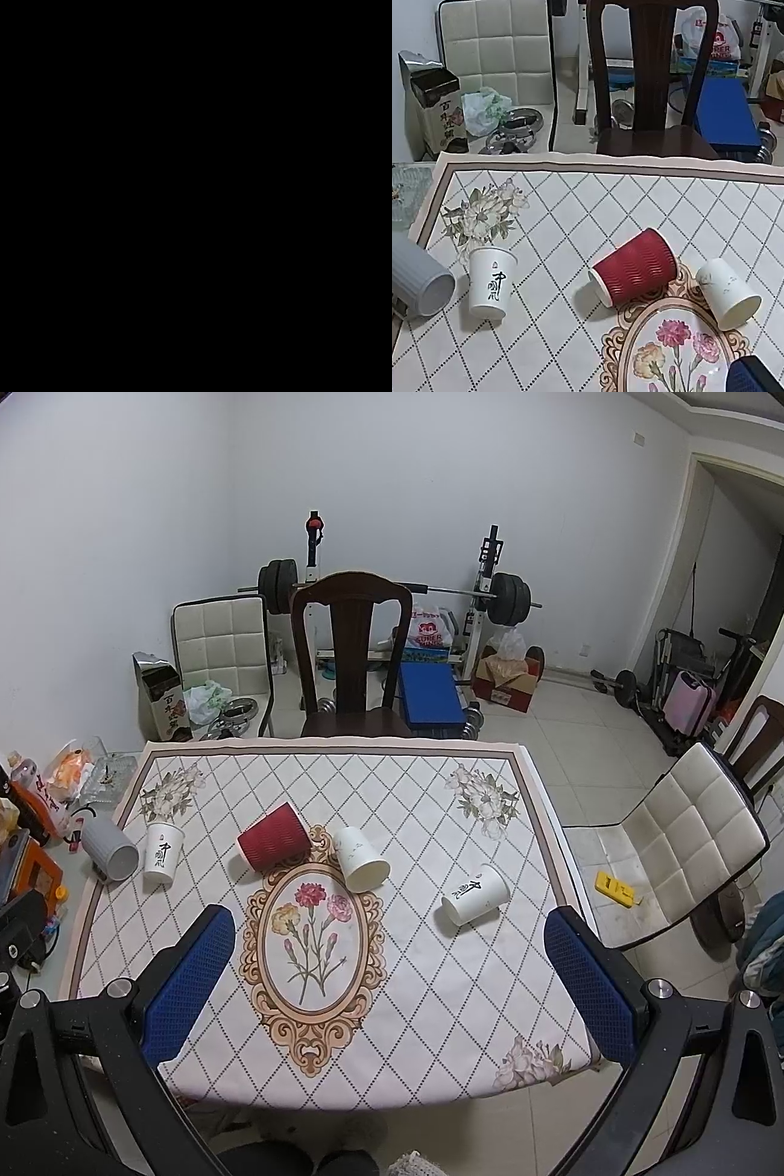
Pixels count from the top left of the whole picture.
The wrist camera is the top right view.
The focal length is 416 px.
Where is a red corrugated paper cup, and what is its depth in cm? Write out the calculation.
Position in the image: (634, 267)
Edge pixels: (598, 298), (670, 249)
Span in pixels = sqrt((670 - 598)^2 + (298 - 249)^2) = 87 px
Physical span: about 12.1 cm
Depth = focal length * physical span / span in pixels = 416 * 12.1 / 87 = 57.9 cm
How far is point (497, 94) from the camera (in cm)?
139.5
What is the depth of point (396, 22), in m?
1.047
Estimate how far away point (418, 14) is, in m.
1.174
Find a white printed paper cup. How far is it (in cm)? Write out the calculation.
Position in the image: (492, 284)
Edge pixels: (480, 318), (495, 246)
Span in pixels = sqrt((495 - 480)^2 + (318 - 246)^2) = 74 px
Physical span: about 10.6 cm
Depth = focal length * physical span / span in pixels = 416 * 10.6 / 74 = 59.6 cm
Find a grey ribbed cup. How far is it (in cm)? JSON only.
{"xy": [414, 276], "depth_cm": 56.5}
